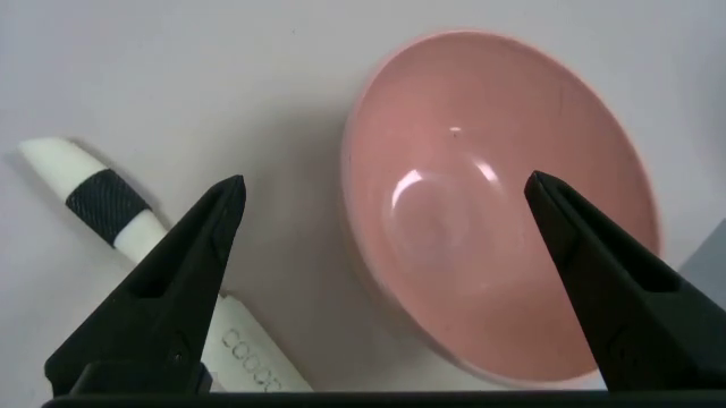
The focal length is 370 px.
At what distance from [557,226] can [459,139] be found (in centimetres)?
11.5

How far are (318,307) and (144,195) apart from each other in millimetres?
98

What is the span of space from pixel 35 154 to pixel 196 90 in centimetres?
7.5

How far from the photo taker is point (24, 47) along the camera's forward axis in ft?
0.571

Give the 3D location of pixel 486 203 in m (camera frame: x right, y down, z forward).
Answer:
(0.070, -0.003, 0.216)

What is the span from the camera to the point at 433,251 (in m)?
0.204

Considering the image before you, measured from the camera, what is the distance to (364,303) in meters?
0.194

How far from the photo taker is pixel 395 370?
190 mm

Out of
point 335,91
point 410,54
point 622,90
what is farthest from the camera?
point 622,90

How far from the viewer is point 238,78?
204mm

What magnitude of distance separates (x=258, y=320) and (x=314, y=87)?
0.132m

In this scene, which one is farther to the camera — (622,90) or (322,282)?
(622,90)

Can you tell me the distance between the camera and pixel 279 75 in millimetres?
213

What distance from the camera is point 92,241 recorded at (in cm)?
16.0

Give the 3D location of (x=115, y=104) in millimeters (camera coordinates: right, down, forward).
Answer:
(-121, -50, 180)

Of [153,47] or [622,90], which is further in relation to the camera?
[622,90]

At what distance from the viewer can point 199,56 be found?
0.201 m

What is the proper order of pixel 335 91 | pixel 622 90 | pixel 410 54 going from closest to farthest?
pixel 410 54, pixel 335 91, pixel 622 90

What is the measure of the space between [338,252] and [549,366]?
10.9cm

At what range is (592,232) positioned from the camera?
9.7 centimetres

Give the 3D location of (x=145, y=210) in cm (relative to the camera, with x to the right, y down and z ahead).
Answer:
(-9.5, 0.1, 16.1)

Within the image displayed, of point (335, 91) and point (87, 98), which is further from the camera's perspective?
point (335, 91)

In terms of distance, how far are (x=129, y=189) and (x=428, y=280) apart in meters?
0.147
